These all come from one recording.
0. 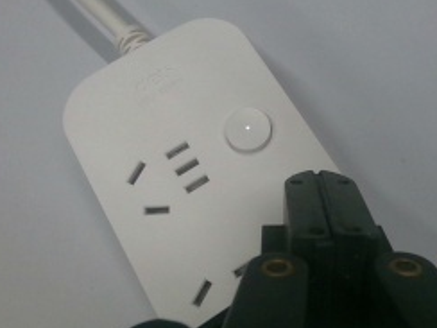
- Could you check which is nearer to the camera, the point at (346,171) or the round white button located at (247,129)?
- the round white button located at (247,129)
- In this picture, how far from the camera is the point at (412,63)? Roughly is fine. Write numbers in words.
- one hundred fifty-two millimetres
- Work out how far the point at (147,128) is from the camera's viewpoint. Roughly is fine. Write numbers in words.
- one hundred twenty-eight millimetres
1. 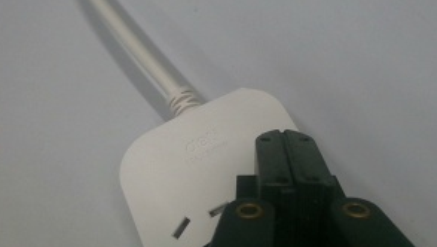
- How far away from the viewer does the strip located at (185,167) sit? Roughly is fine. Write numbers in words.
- one hundred eighteen millimetres
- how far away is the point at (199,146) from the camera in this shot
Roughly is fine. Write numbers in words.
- one hundred twenty-one millimetres
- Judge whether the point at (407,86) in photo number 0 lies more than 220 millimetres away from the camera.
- no
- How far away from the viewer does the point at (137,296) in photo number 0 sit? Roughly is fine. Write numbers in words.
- one hundred forty-five millimetres
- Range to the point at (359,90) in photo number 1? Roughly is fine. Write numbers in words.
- one hundred fifty-six millimetres
